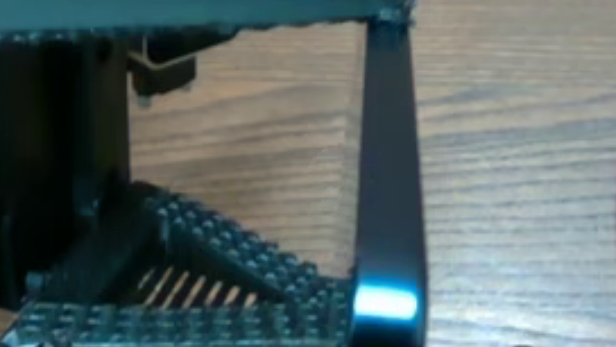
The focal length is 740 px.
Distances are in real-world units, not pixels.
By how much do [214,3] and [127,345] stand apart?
3.16 inches

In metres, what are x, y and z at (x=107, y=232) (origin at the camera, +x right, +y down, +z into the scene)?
(-0.052, 0.015, 0.192)

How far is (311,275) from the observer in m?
0.18

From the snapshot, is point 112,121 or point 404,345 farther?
point 112,121

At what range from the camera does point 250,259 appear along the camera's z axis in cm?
18.8

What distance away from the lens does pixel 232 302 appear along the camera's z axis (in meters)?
0.19

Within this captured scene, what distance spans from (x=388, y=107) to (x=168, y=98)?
1.158ft

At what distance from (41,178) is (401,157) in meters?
0.11

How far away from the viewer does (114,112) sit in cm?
19.0

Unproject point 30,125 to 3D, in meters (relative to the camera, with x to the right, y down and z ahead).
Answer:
(-0.061, -0.011, 0.162)

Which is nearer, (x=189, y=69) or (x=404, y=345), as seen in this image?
(x=404, y=345)

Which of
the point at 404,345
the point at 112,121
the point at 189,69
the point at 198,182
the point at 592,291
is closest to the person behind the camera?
the point at 404,345

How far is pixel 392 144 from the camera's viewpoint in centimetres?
9.1

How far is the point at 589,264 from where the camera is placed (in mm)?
372

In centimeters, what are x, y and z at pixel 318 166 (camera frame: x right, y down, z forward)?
(0.6, -0.4, 40.9)

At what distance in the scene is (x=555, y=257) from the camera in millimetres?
375

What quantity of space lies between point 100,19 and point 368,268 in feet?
0.24

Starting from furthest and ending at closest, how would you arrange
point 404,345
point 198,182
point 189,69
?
point 198,182, point 189,69, point 404,345

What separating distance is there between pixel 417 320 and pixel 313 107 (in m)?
0.36

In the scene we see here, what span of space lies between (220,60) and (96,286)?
28.3cm

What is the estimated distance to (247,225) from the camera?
1.320 ft

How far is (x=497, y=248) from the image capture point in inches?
14.98

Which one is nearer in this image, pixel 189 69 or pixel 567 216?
pixel 189 69
